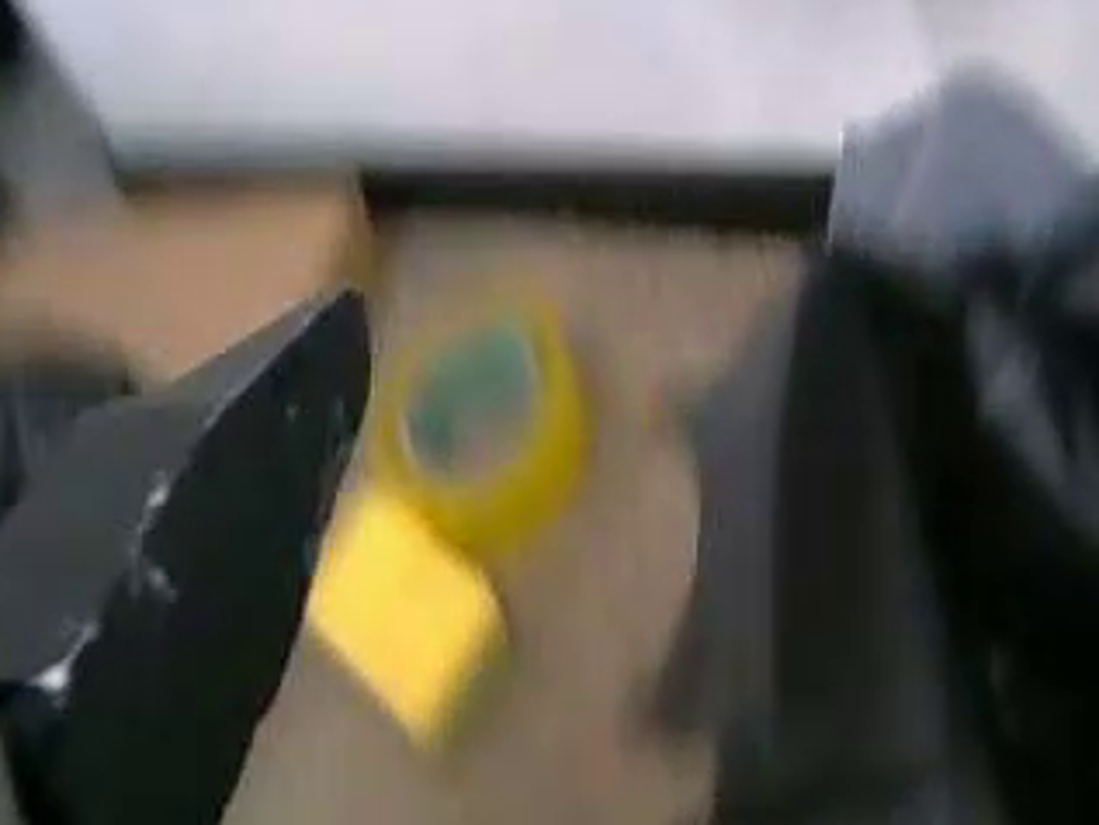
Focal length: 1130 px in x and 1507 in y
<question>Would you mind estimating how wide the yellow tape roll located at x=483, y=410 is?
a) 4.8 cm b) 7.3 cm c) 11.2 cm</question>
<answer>c</answer>
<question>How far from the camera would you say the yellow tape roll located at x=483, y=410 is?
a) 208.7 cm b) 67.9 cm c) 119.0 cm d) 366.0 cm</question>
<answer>b</answer>
